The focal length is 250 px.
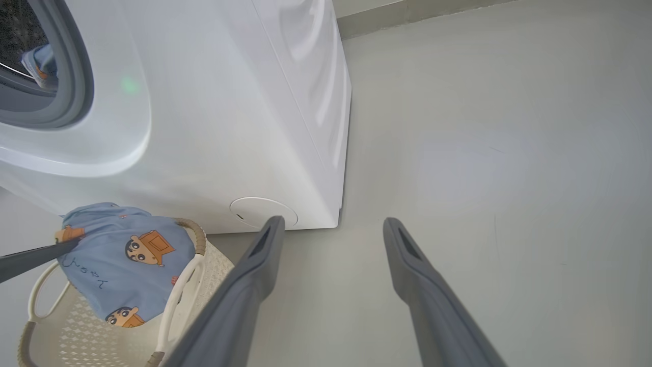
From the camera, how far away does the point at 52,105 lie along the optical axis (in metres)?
0.270

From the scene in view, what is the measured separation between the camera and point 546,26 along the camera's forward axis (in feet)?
1.951

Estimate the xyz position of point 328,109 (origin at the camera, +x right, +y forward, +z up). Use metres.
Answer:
(0.004, 0.414, 0.121)

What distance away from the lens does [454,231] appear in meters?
0.373

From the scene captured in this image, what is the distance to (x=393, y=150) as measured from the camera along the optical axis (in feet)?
1.652

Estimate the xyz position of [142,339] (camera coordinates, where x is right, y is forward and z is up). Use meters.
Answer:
(-0.324, 0.421, -0.277)

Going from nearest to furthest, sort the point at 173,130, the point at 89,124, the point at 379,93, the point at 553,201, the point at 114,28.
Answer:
the point at 114,28 < the point at 173,130 < the point at 89,124 < the point at 553,201 < the point at 379,93

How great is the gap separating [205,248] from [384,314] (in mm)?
254

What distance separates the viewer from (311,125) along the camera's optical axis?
322 millimetres

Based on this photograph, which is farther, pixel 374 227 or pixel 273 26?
pixel 374 227

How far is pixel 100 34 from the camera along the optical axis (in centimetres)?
20.1

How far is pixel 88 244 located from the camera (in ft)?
0.920

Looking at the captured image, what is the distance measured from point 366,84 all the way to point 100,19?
0.574 meters

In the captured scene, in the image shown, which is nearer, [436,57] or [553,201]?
[553,201]

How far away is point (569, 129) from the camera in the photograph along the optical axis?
0.415 metres

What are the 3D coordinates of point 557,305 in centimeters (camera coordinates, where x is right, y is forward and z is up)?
(27.4, 28.4, -14.6)

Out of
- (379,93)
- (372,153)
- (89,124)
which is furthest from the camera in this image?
(379,93)

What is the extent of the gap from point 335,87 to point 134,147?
336mm

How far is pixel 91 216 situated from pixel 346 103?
19.15 inches

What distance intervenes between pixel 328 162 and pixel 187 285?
0.244m

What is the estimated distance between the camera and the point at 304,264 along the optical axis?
41.2 centimetres

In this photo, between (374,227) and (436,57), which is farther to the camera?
(436,57)

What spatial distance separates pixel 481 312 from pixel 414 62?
60.3 cm
